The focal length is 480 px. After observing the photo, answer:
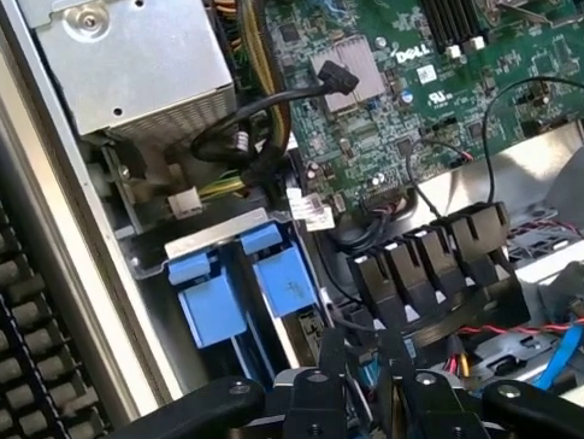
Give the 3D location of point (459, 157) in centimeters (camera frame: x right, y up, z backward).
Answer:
(12.8, 4.7, -35.2)

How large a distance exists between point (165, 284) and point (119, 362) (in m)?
0.189

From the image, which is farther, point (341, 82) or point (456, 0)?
point (456, 0)

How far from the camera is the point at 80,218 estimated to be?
1.132 ft

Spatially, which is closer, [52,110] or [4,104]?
[52,110]

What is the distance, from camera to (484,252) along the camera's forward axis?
11.11 inches

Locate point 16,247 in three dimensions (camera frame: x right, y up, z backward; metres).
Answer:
(-0.178, -0.018, -0.317)

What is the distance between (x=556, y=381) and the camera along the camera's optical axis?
0.719ft

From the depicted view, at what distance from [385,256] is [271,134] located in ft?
0.322

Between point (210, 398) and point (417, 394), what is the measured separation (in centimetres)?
4.4

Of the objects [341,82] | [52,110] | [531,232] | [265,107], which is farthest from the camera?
[531,232]

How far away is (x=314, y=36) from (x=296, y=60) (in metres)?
0.022

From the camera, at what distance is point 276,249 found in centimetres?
21.1

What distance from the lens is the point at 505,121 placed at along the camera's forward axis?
0.360m

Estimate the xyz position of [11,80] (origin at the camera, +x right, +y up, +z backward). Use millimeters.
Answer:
(-194, 97, -338)

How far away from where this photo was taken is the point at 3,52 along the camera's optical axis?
0.337 m

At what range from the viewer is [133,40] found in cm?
18.5

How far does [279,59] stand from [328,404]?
286mm

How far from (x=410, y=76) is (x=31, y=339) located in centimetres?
31.6

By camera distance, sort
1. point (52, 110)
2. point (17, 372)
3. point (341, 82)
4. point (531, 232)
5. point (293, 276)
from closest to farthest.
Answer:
point (52, 110) < point (293, 276) < point (341, 82) < point (17, 372) < point (531, 232)

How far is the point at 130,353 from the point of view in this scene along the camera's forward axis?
0.359 meters

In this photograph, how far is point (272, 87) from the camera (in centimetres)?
26.1
